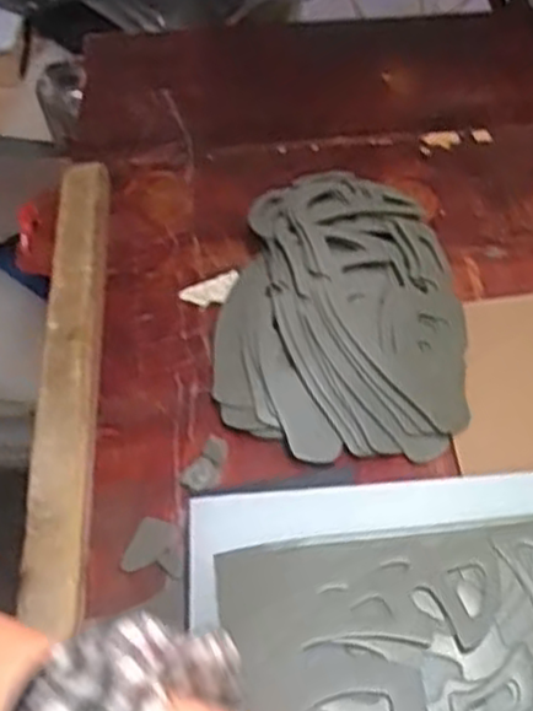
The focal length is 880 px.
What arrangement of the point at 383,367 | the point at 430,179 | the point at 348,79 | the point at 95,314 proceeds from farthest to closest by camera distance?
the point at 348,79, the point at 430,179, the point at 95,314, the point at 383,367

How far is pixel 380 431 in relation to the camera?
0.556 metres

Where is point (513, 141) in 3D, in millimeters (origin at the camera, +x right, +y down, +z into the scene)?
(214, -182, 750)

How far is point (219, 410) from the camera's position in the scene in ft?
1.900

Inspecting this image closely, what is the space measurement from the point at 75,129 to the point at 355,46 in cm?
26.9

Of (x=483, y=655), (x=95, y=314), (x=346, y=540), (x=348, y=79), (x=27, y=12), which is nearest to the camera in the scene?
(x=483, y=655)

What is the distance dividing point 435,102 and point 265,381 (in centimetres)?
35.0

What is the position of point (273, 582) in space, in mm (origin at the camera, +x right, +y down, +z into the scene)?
(4, 120, 454)

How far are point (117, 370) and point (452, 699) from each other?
0.319 meters

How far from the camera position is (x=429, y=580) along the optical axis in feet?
1.473

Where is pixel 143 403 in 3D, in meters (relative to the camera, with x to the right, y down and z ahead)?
(-0.081, 0.033, 0.596)

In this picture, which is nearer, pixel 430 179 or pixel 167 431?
pixel 167 431

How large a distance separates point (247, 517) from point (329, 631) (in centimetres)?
8.3

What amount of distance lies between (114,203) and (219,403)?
227mm

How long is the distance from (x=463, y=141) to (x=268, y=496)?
15.83 inches

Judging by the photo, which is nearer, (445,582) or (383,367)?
(445,582)

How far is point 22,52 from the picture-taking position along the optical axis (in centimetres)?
120.5

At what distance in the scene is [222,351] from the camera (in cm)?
60.5

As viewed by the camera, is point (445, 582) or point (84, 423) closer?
point (445, 582)

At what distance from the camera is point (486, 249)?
2.181 ft

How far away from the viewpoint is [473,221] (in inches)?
26.87

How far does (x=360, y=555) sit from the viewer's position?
46.2cm

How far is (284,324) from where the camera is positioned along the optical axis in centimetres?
58.9
